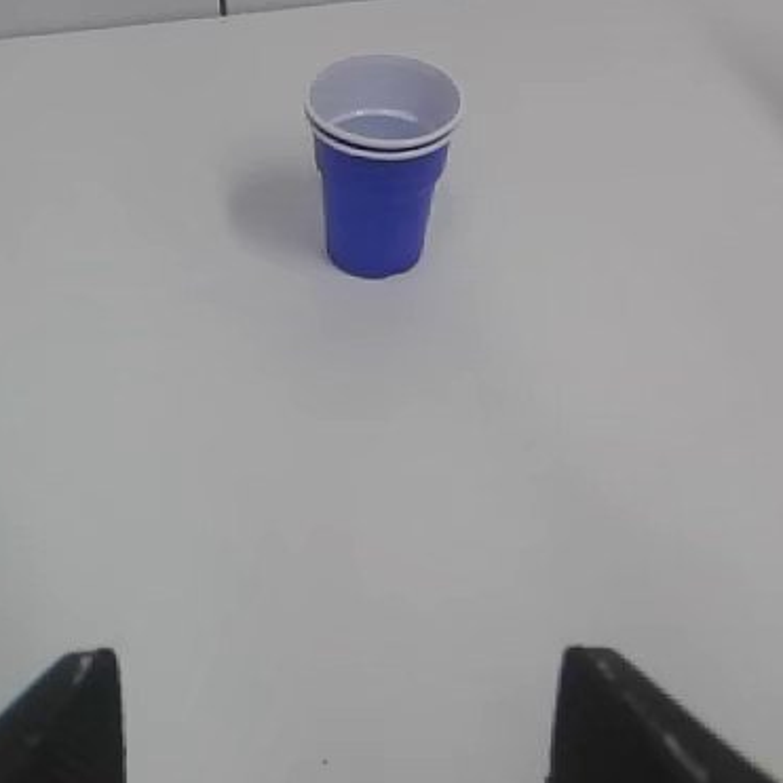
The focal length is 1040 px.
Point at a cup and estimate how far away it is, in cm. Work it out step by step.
Position in the image: (385, 115)
Edges: (339, 266), (397, 58)
Size in the image = sqrt((397 - 339)^2 + (266 - 58)^2) = 216 px
True size: about 10.2 cm
Depth = focal length * true size / size in the image = 1040 * 10.2 / 216 = 49.1 cm
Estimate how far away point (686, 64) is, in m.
0.650
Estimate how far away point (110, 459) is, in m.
0.451
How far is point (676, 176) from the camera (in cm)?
58.1
